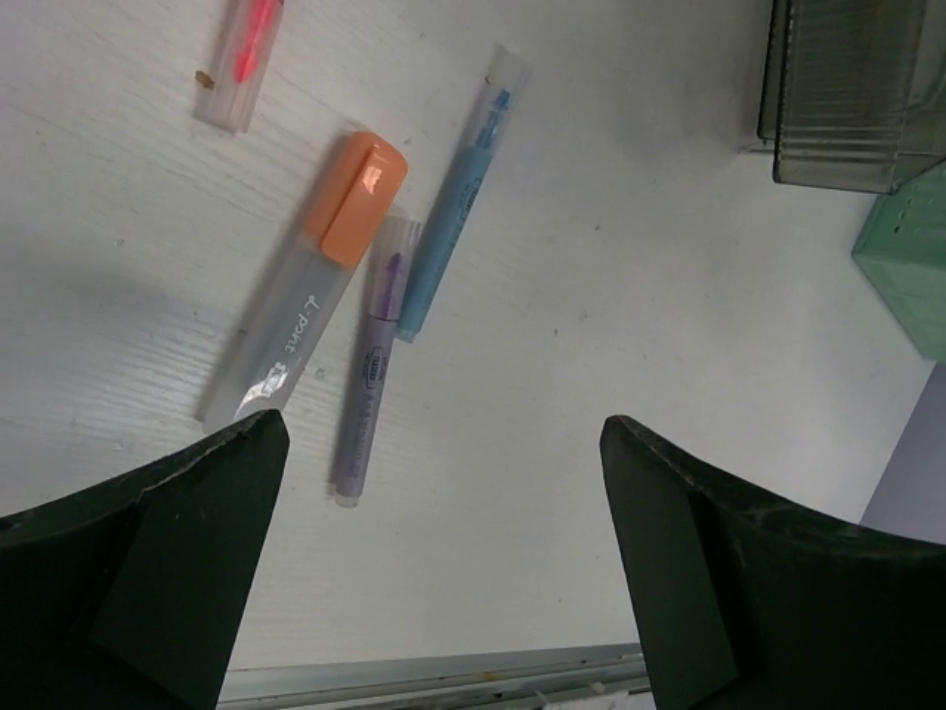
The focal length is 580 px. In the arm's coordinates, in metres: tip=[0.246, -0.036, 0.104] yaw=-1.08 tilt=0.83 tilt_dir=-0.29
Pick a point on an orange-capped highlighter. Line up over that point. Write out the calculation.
Orange-capped highlighter: pixel (314, 274)
Spot straight below the gripper: (317, 351)
Offset right in the picture ≈ 0.000 m
Offset up in the picture ≈ 0.028 m
Picture right, in the arm's axes = (cos(yaw), sin(yaw)) = (cos(-1.08), sin(-1.08)) = (0.471, -0.882)
Picture up, in the arm's axes = (-sin(yaw), cos(yaw)) = (0.882, 0.471)
Move = offset right × picture right + offset up × picture up = 0.000 × (0.471, -0.882) + 0.028 × (0.882, 0.471) = (0.025, 0.013) m
New position = tip + move = (0.246, -0.036) + (0.025, 0.013) = (0.271, -0.023) m
Length of the move = √(0.025² + 0.013²) = 0.028 m
Lined up before moving (within 0.02 m)? 0.028 ≥ 0.02, so no
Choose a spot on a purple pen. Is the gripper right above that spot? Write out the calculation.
Purple pen: pixel (399, 235)
Spot straight below the gripper: (317, 351)
Offset right in the picture ≈ 0.037 m
Offset up in the picture ≈ 0.038 m
Picture right, in the arm's axes = (cos(yaw), sin(yaw)) = (cos(-1.08), sin(-1.08)) = (0.471, -0.882)
Picture up, in the arm's axes = (-sin(yaw), cos(yaw)) = (0.882, 0.471)
Move = offset right × picture right + offset up × picture up = 0.037 × (0.471, -0.882) + 0.038 × (0.882, 0.471) = (0.051, -0.015) m
New position = tip + move = (0.246, -0.036) + (0.051, -0.015) = (0.297, -0.051) m
Length of the move = √(0.051² + (-0.015)²) = 0.053 m
Lined up (within 0.02 m)? 0.053 ≥ 0.02, so no
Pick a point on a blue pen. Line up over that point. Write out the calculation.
Blue pen: pixel (504, 85)
Spot straight below the gripper: (317, 351)
Offset right in the picture ≈ 0.089 m
Offset up in the picture ≈ 0.093 m
Picture right, in the arm's axes = (cos(yaw), sin(yaw)) = (cos(-1.08), sin(-1.08)) = (0.471, -0.882)
Picture up, in the arm's axes = (-sin(yaw), cos(yaw)) = (0.882, 0.471)
Move = offset right × picture right + offset up × picture up = 0.089 × (0.471, -0.882) + 0.093 × (0.882, 0.471) = (0.124, -0.035) m
New position = tip + move = (0.246, -0.036) + (0.124, -0.035) = (0.370, -0.071) m
Length of the move = √(0.124² + (-0.035)²) = 0.129 m
Lined up before moving (within 0.02 m)? 0.129 ≥ 0.02, so no
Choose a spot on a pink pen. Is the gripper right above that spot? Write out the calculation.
Pink pen: pixel (228, 102)
Spot straight below the gripper: (317, 351)
Offset right in the picture ≈ -0.020 m
Offset up in the picture ≈ 0.082 m
Picture right, in the arm's axes = (cos(yaw), sin(yaw)) = (cos(-1.08), sin(-1.08)) = (0.471, -0.882)
Picture up, in the arm's axes = (-sin(yaw), cos(yaw)) = (0.882, 0.471)
Move = offset right × picture right + offset up × picture up = -0.020 × (0.471, -0.882) + 0.082 × (0.882, 0.471) = (0.063, 0.056) m
New position = tip + move = (0.246, -0.036) + (0.063, 0.056) = (0.309, 0.020) m
Length of the move = √(0.063² + 0.056²) = 0.084 m
Lined up (within 0.02 m)? 0.084 ≥ 0.02, so no
